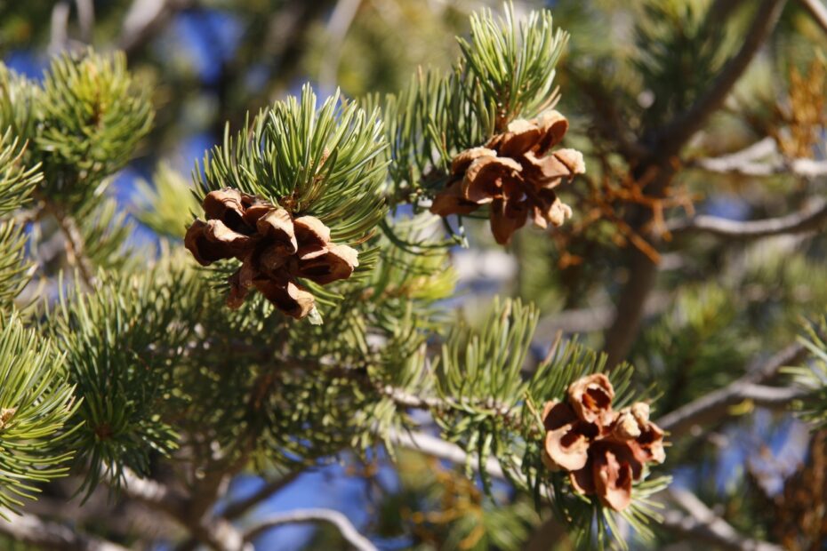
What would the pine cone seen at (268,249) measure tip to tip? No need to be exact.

Around 2 inches

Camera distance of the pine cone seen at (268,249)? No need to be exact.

Around 17 inches

